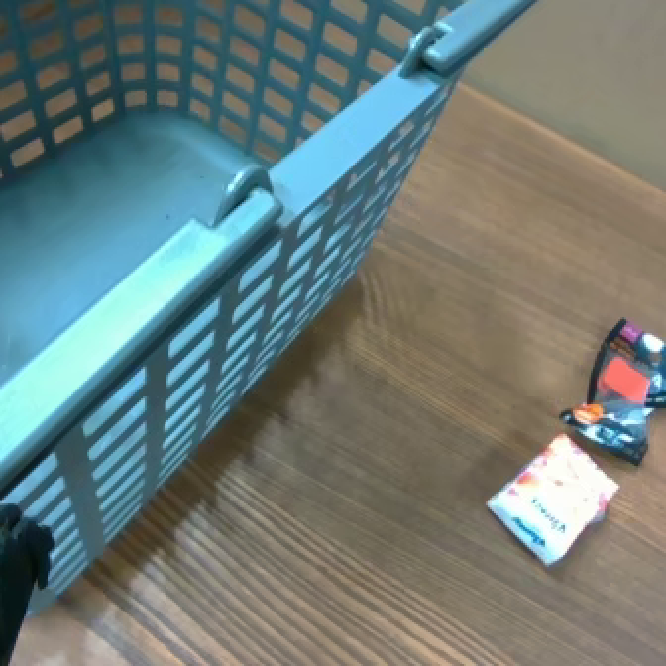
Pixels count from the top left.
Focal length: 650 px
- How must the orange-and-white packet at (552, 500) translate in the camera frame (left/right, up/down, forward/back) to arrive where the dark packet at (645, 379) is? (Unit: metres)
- 0.093 m right, 0.069 m up, 0.074 m forward
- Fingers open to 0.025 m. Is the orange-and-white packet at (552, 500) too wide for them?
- yes
